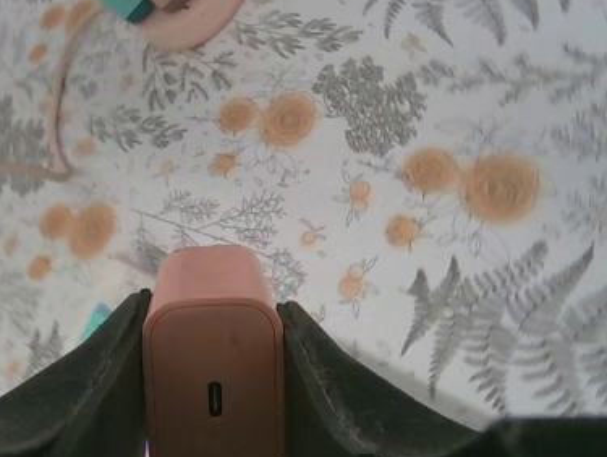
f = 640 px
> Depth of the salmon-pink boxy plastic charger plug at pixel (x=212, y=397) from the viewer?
12 cm or so.
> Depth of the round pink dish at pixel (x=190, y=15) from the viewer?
47 cm or so.
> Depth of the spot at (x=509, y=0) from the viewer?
40 cm or so.
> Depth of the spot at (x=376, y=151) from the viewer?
40 cm or so.
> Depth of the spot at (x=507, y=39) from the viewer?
39 cm or so.
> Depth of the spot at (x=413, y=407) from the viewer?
9 cm or so.
